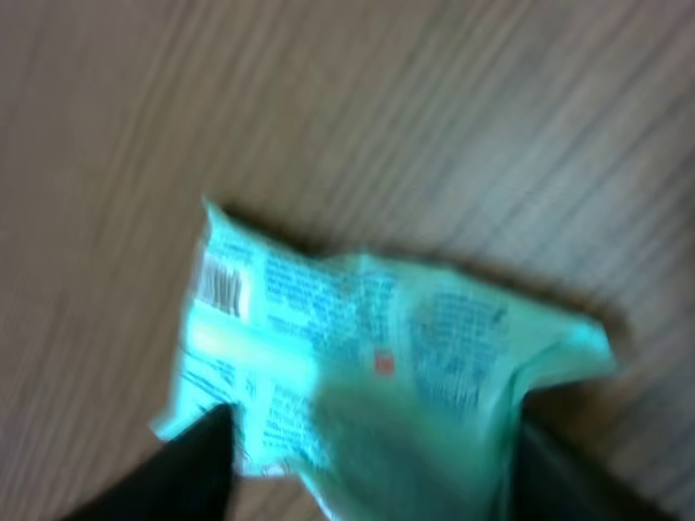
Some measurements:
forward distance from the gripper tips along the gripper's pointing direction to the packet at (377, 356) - 0.025 metres
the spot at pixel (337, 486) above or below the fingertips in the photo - below
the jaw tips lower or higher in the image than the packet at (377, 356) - lower
